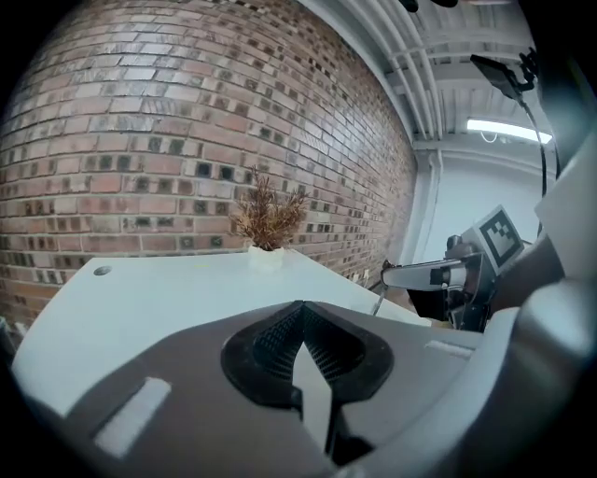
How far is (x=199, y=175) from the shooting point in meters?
0.363

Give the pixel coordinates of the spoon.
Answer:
(378, 302)

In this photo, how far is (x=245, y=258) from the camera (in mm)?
483

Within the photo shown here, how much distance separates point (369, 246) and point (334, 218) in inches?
28.38

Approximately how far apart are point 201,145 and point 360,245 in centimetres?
121.8

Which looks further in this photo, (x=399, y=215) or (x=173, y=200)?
(x=399, y=215)

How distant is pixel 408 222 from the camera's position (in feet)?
7.872

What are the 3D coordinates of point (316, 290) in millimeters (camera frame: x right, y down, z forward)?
(45, 147, 364)

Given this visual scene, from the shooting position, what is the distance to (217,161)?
38.6 cm

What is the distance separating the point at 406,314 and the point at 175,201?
72.7 centimetres

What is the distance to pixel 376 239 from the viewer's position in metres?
1.391

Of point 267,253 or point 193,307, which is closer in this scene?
point 193,307

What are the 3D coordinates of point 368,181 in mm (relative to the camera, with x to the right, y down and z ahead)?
(539, -432, 998)

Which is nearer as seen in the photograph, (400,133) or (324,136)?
(324,136)

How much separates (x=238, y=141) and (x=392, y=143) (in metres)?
1.568

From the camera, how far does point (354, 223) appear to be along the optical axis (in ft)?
3.265

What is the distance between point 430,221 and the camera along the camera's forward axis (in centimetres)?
207.5

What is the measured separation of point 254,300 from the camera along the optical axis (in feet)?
0.931
